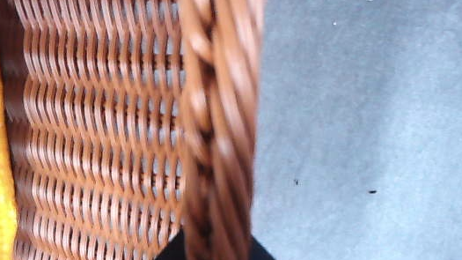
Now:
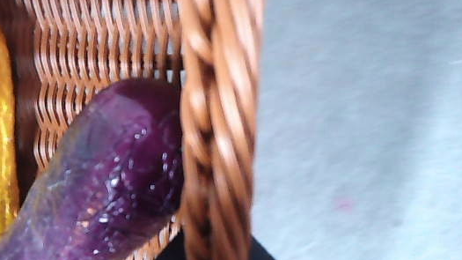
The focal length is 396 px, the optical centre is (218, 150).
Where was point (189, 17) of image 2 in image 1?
moved
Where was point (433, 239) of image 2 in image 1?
[328, 194]
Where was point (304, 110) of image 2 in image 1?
hidden
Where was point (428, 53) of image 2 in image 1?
[310, 15]
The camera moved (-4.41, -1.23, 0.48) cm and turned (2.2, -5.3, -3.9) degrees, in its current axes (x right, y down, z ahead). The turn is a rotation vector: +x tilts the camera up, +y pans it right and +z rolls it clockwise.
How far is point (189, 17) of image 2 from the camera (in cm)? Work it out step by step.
In image 1: it moved, so can't triangulate
Depth by eye ≈ 8.1 cm
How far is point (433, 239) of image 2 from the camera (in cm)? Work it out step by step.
In image 1: (328, 194)
Lens distortion: small
Without the rotation = (328, 194) rotated by (-2.2, 5.3, 3.9) degrees = (365, 220)
Shift in x = 365 − 433 = -68 px
Pixels from centre = 365 − 218 = 147 px
Depth = (focal length × move right − pixels from centre × move ahead) / shift = (396 × (-4.41) − 147 × 0.48) / (-68) = (-1746.36 − 70.56) / (-68) = -1816.92 / (-68) = 26.7 cm
